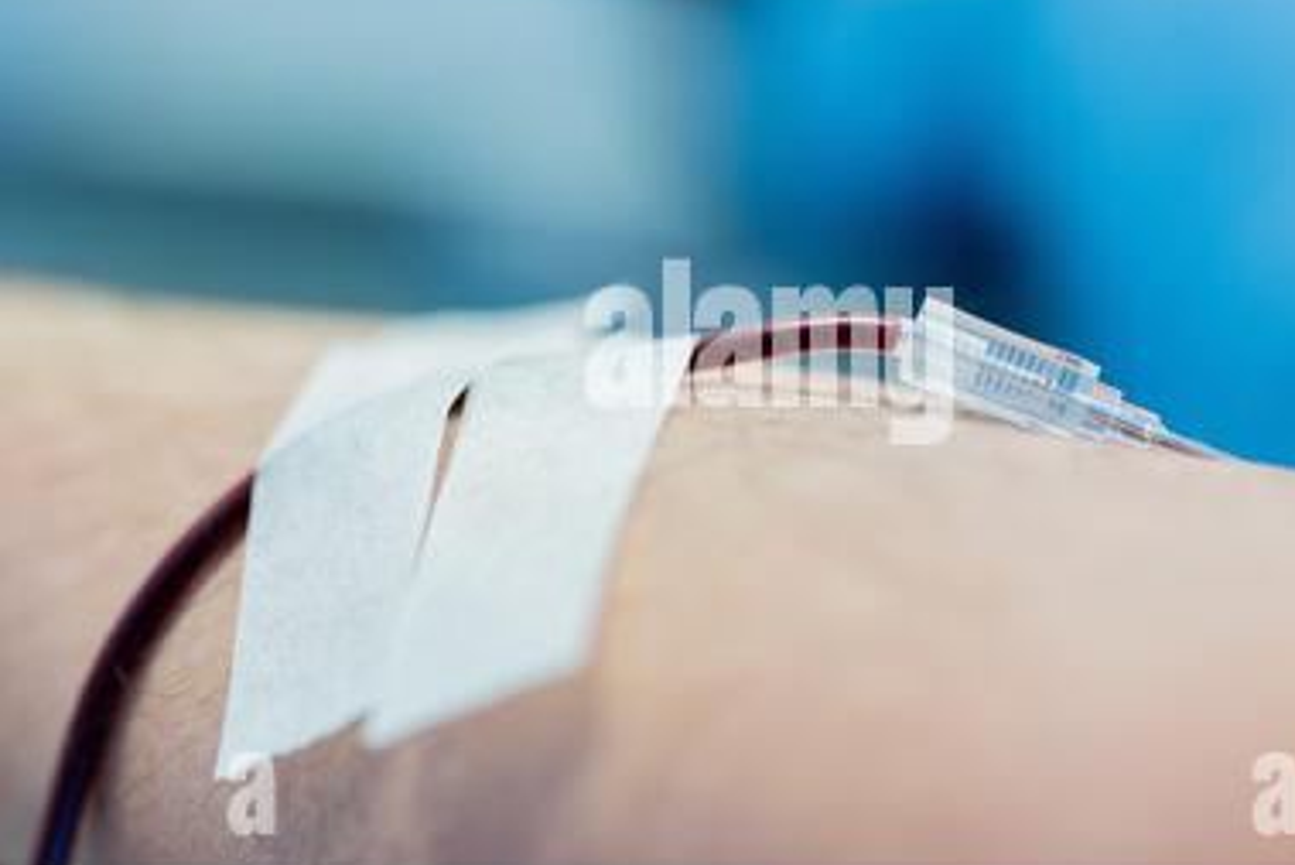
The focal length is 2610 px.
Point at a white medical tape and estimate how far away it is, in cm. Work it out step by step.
Pixel: (350, 521)
Opposite edges: (230, 774), (449, 316)
Apparent size = √((449 - 230)² + (774 - 316)²) = 508 px
True size ≈ 6.0 cm
Distance = focal length × true size / apparent size = 2610 × 6.0 / 508 = 30.8 cm
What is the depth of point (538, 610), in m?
0.28
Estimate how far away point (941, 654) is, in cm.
26.6
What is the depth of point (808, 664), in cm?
26.8
